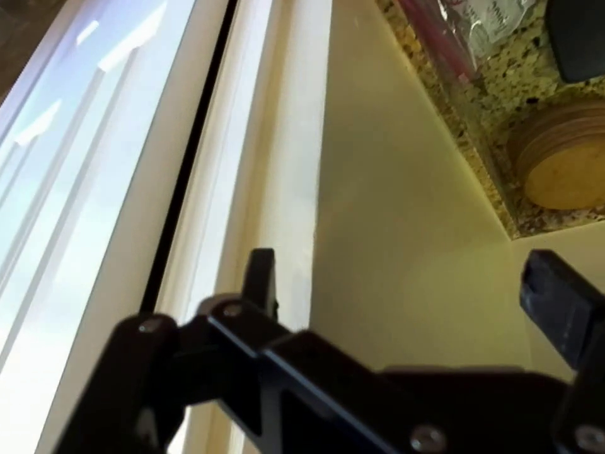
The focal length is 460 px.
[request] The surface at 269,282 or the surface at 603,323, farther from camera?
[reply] the surface at 269,282
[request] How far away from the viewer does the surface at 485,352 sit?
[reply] around 0.504 m
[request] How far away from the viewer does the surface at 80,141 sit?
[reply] around 0.467 m
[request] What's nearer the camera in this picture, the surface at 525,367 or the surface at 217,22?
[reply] the surface at 217,22
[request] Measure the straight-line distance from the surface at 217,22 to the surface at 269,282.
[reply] around 0.406 m
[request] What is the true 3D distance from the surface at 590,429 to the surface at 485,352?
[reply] around 0.474 m
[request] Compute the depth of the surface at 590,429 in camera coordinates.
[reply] around 0.069 m
